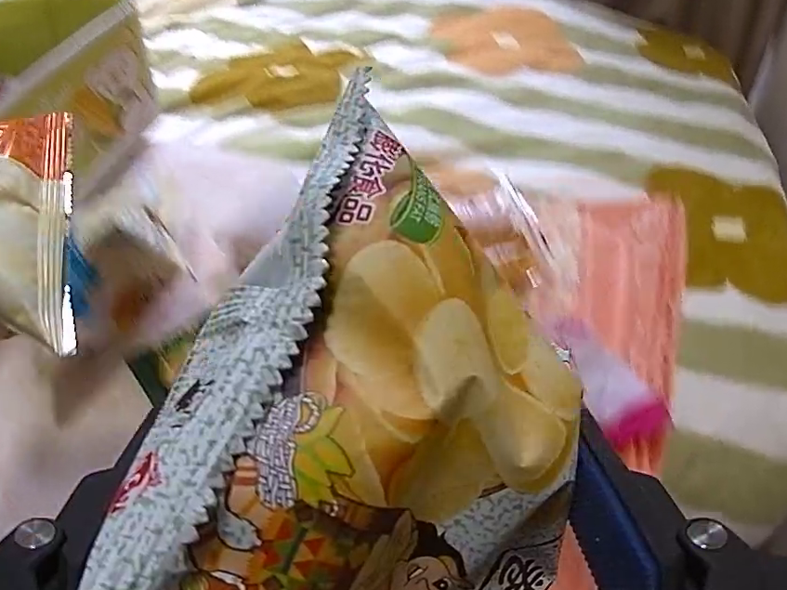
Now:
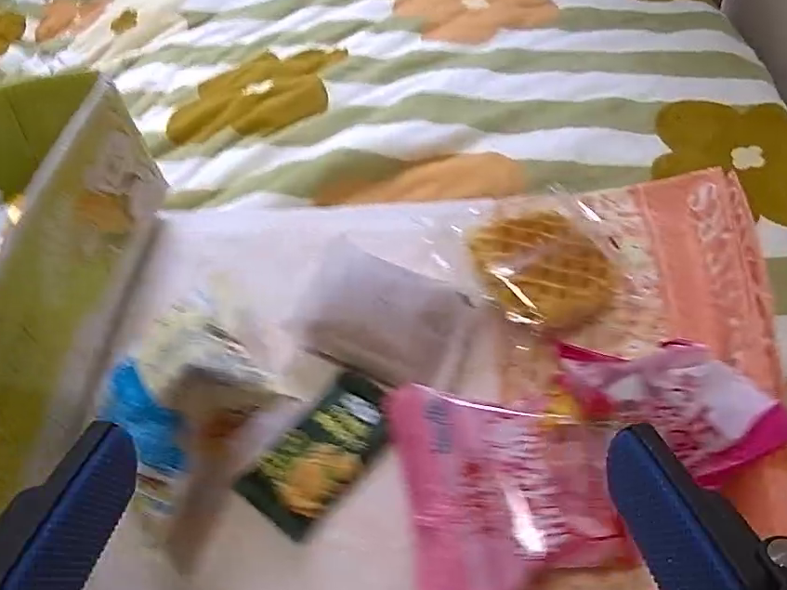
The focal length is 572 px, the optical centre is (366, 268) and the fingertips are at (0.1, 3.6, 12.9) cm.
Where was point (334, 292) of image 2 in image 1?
[268, 217]
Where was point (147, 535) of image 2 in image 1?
[35, 370]
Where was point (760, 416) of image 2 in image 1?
[634, 406]
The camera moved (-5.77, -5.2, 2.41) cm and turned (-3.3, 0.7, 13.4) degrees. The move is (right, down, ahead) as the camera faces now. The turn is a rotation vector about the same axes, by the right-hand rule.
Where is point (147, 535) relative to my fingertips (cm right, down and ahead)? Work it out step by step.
Match in image 1: (35, 370)
Lens distortion: too large to triangulate
Depth by eye ≈ 24.8 cm
Right of the camera ≈ -10.9 cm
Down from the camera ≈ 13.3 cm
Offset = (right, down, depth) - fingertips = (-10.9, 13.3, 24.8) - (0.1, 3.6, 12.9) = (-11.0, 9.7, 11.9) cm
Is that point where the fingertips would close? no
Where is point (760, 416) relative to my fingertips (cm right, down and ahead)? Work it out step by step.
Match in image 1: (634, 406)
Lens distortion: too large to triangulate
Depth by eye ≈ 21.9 cm
Right of the camera ≈ 18.9 cm
Down from the camera ≈ 7.1 cm
Offset = (right, down, depth) - fingertips = (18.9, 7.1, 21.9) - (0.1, 3.6, 12.9) = (18.8, 3.5, 9.0) cm
Is that point where the fingertips would close? no
